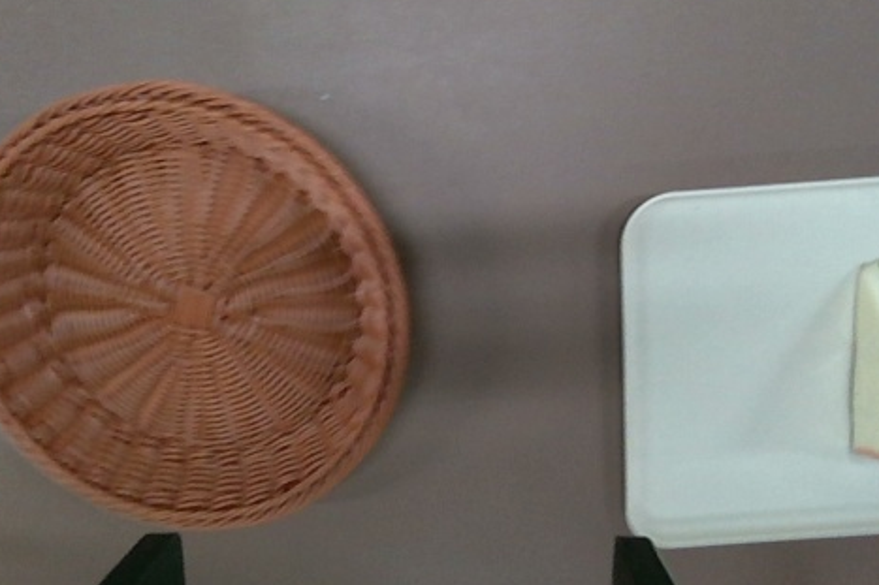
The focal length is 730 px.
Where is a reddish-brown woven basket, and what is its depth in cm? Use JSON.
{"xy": [179, 301], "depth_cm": 49.4}
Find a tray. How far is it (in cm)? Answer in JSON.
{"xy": [736, 275], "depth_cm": 49.8}
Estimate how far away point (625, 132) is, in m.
0.475
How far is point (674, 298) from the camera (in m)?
0.503
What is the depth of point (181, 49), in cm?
46.5
